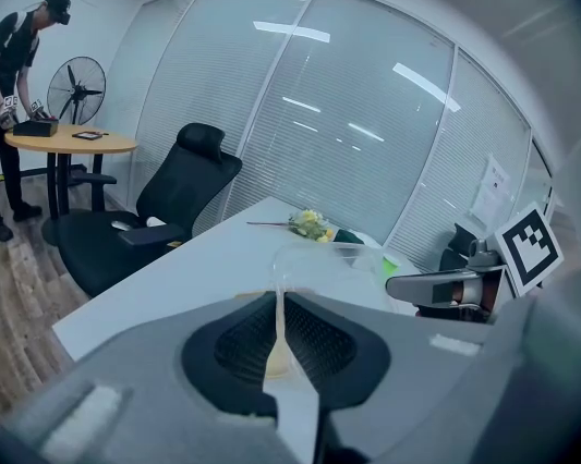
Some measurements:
From where the camera stands, is point (x=150, y=145) or point (x=397, y=281) closer?
Answer:
point (x=397, y=281)
Which sits closer to the camera, point (x=172, y=254) or point (x=411, y=248), in this frame?
Answer:
point (x=172, y=254)
At what distance from the camera does point (x=291, y=206) appear? Use centimeters. Just the number.
Answer:
94.3
From where this photo was taken, how far away is point (x=149, y=138)? Use centimeters. Just the number.
Answer:
93.1
From this vantage point, how far off is point (x=273, y=175)? Use centimeters. Just the number.
Answer:
94.5
